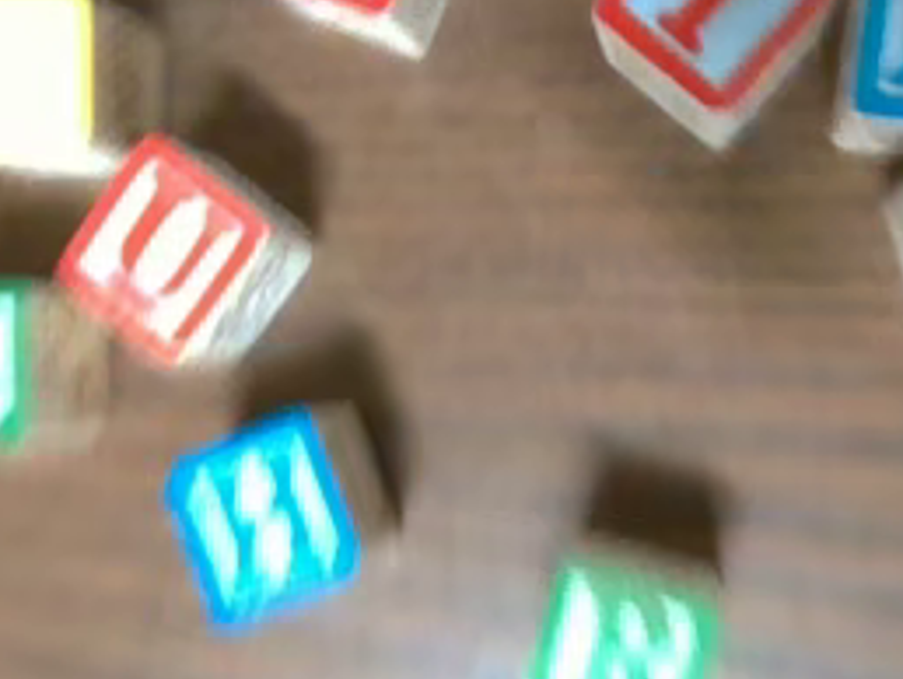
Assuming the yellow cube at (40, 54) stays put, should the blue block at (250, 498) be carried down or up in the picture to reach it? Up
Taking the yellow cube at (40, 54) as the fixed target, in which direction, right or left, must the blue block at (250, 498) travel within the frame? Left
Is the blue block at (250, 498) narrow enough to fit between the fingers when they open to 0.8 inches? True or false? False
